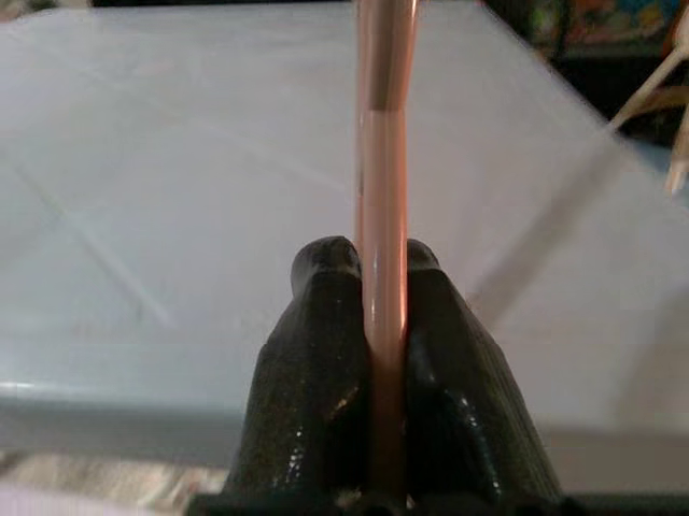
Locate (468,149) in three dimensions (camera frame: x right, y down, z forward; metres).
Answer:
(0.069, -0.058, 0.244)

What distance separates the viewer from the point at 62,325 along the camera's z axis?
0.15 metres

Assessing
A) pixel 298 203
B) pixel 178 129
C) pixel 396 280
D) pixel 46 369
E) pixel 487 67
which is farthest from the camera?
pixel 487 67

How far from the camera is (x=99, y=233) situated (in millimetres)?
188

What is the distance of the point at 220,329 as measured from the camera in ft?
0.47

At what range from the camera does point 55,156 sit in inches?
9.94

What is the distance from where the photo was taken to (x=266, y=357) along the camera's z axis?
0.201ft

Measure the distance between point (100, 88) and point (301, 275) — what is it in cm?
36.1

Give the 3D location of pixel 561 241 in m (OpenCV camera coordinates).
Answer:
(0.088, -0.005, 0.178)

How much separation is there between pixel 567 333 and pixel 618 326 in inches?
0.69

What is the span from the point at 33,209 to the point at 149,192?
0.174 ft

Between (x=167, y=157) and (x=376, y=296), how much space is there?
0.710 ft

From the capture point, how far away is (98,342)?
0.14 metres

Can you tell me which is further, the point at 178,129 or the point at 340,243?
the point at 178,129

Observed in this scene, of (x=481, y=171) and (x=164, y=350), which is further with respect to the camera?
(x=481, y=171)

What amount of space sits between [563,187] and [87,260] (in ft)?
0.70

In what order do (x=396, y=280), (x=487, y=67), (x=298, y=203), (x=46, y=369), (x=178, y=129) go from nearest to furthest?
(x=396, y=280) → (x=46, y=369) → (x=298, y=203) → (x=178, y=129) → (x=487, y=67)

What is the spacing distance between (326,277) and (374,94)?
30 mm

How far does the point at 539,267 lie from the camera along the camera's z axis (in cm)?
16.6

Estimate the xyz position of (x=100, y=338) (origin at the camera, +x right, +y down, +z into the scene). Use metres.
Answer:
(-0.080, 0.027, 0.143)

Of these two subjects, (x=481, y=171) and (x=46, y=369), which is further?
(x=481, y=171)

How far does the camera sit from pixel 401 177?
69 millimetres

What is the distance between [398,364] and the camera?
0.206 feet
